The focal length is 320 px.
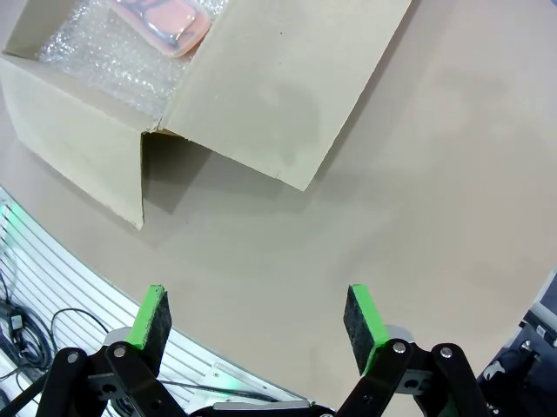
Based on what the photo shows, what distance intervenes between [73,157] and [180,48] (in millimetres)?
152

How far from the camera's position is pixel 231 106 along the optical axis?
0.708ft

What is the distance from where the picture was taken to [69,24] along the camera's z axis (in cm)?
27.5

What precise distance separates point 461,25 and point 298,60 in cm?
19.3

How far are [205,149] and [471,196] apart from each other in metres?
0.27

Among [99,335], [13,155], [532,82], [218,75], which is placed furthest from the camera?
[99,335]

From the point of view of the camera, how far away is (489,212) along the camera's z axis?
271 mm

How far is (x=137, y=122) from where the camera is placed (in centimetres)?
20.7

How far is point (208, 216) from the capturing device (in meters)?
0.31

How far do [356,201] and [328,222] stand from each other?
0.109 feet

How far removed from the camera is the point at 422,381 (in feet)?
0.30

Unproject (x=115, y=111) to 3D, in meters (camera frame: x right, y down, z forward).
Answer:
(-0.124, -0.079, 0.209)

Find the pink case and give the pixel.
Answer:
(161, 21)

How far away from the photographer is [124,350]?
0.09 metres

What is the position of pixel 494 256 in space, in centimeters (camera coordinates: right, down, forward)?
(22.7, 4.4, 27.6)

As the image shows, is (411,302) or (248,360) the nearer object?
(411,302)

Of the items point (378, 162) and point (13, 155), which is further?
point (13, 155)

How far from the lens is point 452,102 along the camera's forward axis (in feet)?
0.85
